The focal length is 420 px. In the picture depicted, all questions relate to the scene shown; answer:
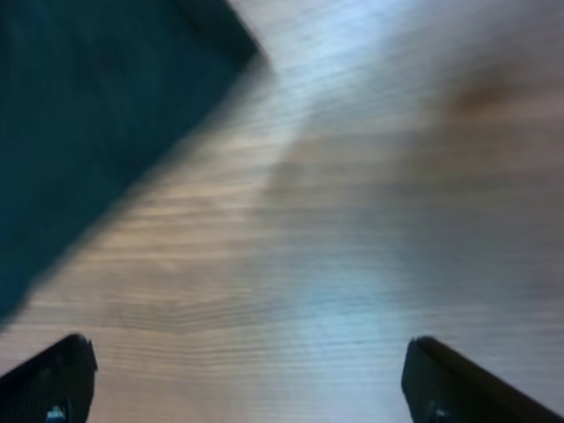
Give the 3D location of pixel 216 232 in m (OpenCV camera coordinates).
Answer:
(-0.029, 0.009, 0.186)

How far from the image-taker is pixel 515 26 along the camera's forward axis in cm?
13.0

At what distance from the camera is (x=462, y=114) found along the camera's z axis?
0.143 meters

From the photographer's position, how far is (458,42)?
136 millimetres

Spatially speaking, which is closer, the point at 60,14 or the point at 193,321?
the point at 60,14

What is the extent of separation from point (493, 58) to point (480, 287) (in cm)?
8.2

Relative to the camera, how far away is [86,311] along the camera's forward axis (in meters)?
0.228

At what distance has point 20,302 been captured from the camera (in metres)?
0.241

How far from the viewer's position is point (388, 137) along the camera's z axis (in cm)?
15.2

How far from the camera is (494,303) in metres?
0.164

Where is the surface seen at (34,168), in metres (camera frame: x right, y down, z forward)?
(-0.124, -0.021, 0.200)

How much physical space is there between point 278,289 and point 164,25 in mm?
119

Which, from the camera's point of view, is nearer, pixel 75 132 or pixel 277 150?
pixel 277 150

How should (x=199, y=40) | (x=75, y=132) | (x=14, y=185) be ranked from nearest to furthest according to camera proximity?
1. (x=199, y=40)
2. (x=75, y=132)
3. (x=14, y=185)

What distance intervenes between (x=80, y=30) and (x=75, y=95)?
0.028m

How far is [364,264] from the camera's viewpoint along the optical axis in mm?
172

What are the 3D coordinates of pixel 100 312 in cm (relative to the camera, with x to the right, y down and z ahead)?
(-10.1, 5.6, 22.5)

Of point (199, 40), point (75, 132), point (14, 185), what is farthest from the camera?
point (14, 185)

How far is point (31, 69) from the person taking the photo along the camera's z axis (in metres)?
0.180

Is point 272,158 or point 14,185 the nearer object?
point 272,158

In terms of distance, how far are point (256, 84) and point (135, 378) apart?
0.181m

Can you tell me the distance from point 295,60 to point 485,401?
0.395 ft
